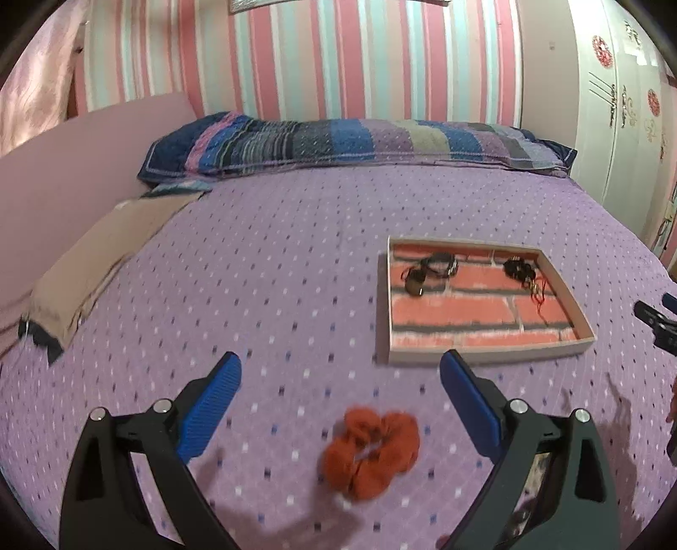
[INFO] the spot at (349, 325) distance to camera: 357 millimeters
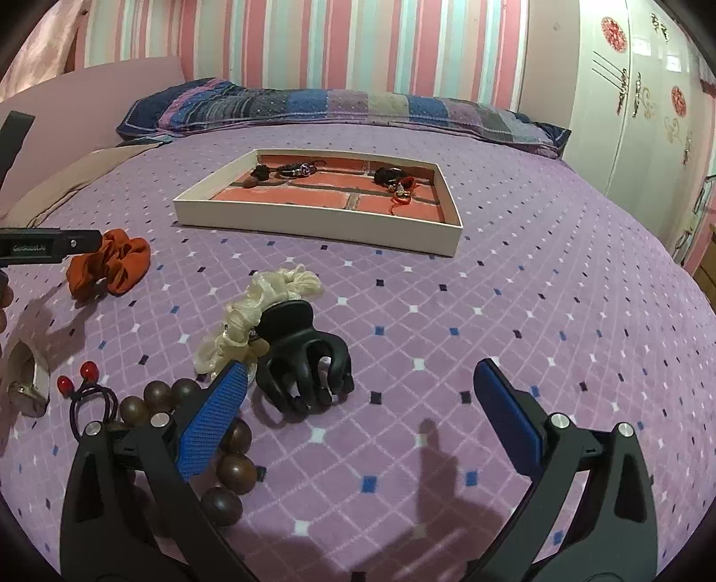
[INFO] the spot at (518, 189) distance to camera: 483 millimeters
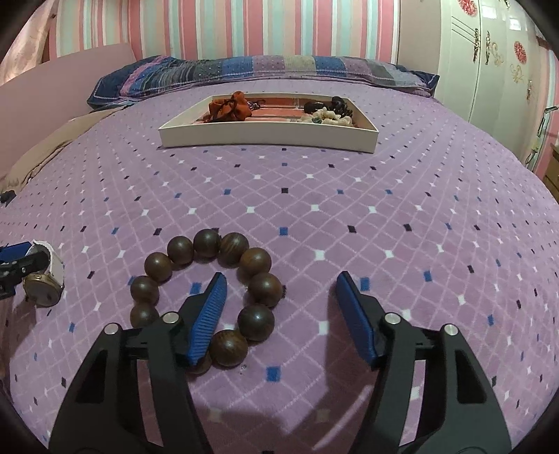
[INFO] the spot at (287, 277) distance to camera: 132 millimeters
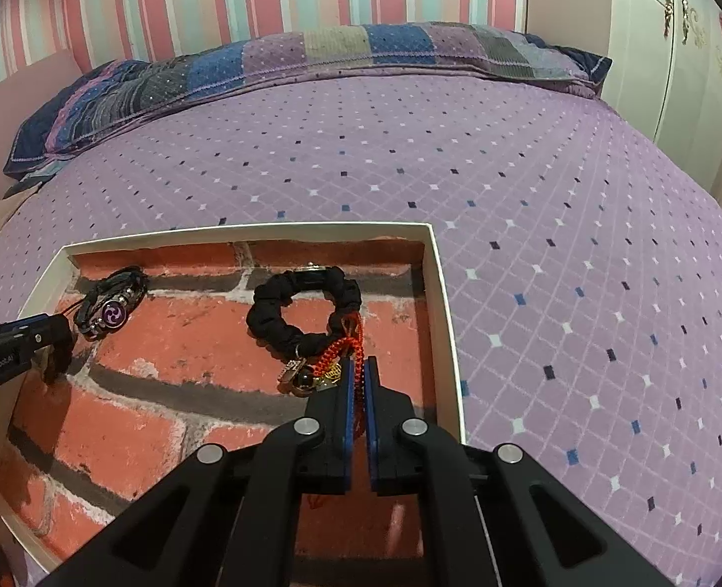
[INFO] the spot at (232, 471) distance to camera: 59 millimeters
